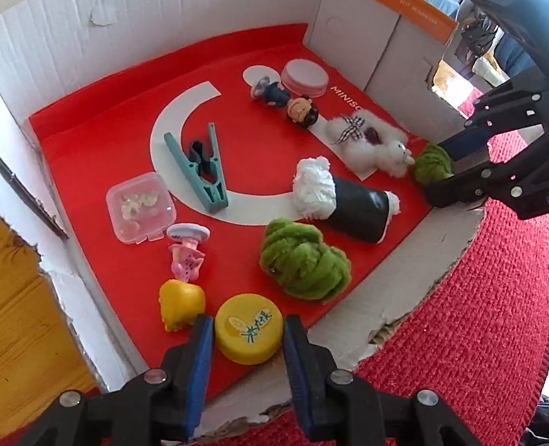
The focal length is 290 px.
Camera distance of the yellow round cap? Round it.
Close to 11 cm.
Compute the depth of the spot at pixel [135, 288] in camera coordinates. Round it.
13 cm, roughly.
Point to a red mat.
[484, 324]
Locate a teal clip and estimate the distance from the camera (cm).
[200, 167], 16 cm
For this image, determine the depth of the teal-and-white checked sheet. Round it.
I don't see the teal-and-white checked sheet anywhere in the frame.
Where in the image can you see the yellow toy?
[181, 302]
